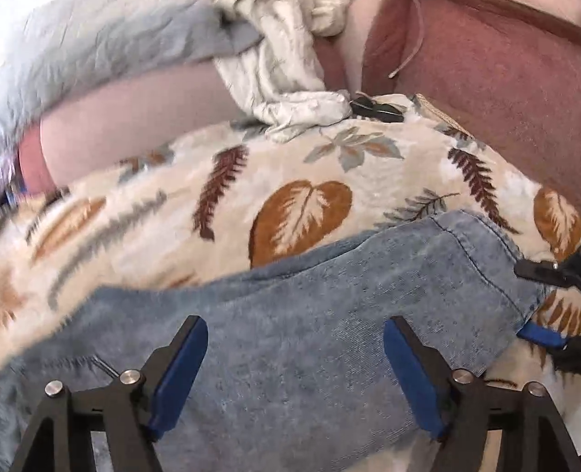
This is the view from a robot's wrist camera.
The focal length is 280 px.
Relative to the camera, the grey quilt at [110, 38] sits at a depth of 34.5 centimetres.
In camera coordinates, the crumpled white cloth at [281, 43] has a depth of 47.0 centimetres.
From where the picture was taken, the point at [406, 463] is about 14.1 centimetres away.
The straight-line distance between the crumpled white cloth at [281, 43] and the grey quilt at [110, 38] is 33.7 centimetres.
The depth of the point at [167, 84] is 46.1 centimetres.
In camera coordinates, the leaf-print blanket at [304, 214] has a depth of 34.1 centimetres.
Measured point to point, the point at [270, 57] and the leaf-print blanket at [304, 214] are 37.2 centimetres apart.
